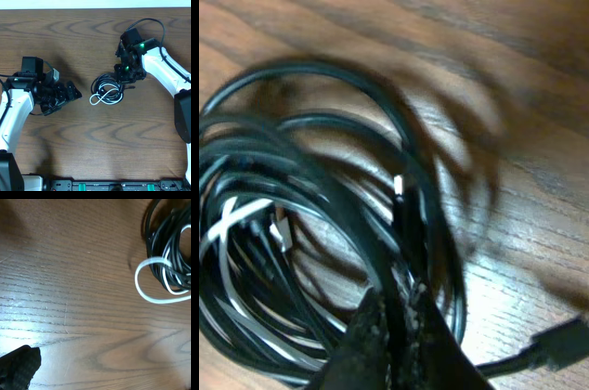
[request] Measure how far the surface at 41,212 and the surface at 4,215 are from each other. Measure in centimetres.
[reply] 2.5
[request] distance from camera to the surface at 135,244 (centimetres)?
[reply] 19.0
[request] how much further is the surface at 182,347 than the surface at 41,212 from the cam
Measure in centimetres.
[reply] 18.0
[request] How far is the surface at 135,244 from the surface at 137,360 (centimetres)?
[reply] 18.9
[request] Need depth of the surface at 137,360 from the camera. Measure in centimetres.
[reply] 27.7
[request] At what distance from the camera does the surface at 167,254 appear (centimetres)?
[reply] 18.2
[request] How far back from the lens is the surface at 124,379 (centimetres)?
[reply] 28.1
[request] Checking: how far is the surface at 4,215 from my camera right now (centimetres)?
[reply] 13.6
